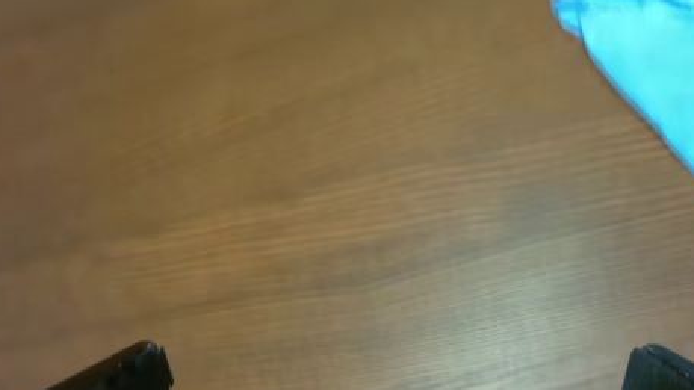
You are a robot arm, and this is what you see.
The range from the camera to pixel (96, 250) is 49.0 cm.
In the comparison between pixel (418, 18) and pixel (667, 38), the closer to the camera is pixel (667, 38).
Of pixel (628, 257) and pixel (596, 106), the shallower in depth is pixel (628, 257).
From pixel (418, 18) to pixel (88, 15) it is 49.0 cm.
